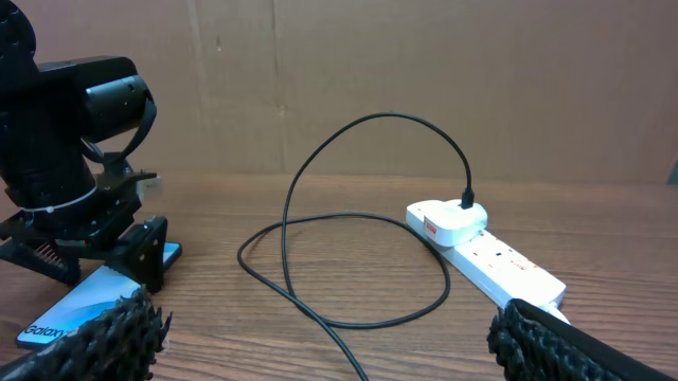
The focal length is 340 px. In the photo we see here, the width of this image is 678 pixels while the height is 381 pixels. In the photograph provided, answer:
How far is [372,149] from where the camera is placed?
2.024 ft

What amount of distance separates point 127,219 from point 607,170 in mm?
714

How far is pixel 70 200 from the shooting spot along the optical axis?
286 mm

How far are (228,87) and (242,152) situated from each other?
0.396 ft

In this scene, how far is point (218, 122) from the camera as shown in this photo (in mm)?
628

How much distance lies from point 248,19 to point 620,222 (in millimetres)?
627

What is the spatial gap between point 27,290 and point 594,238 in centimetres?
67.6

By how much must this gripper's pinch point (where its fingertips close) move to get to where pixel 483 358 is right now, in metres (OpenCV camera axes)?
(0.124, 0.107, 0.191)

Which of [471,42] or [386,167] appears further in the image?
[386,167]

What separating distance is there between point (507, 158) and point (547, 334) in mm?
587

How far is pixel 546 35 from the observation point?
508mm

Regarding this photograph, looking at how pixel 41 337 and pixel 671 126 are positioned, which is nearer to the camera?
pixel 41 337

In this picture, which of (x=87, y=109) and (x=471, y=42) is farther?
(x=471, y=42)

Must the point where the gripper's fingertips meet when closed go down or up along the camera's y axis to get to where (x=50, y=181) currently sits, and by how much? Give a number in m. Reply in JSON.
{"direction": "up", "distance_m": 0.041}

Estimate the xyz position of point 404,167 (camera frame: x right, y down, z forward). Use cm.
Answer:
(12.3, -3.8, 62.3)

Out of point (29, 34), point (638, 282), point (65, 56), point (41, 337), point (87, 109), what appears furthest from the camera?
point (65, 56)

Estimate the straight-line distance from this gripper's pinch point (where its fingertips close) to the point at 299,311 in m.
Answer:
0.260

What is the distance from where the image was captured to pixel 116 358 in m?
0.077

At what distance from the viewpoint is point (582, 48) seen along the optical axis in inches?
20.07

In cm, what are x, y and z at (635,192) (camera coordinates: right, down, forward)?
(48.3, 0.5, 55.0)

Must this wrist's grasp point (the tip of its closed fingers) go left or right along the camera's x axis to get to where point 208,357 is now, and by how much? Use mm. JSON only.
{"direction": "left", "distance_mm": 110}

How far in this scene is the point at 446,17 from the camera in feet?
1.689

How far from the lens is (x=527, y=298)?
1.025 ft

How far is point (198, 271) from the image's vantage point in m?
0.397

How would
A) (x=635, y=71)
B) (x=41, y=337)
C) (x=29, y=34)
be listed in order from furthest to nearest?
(x=635, y=71) > (x=41, y=337) > (x=29, y=34)

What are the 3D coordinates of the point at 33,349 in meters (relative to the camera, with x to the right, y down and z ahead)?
(-0.268, 0.143, 0.303)

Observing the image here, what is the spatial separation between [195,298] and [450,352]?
9.99 inches
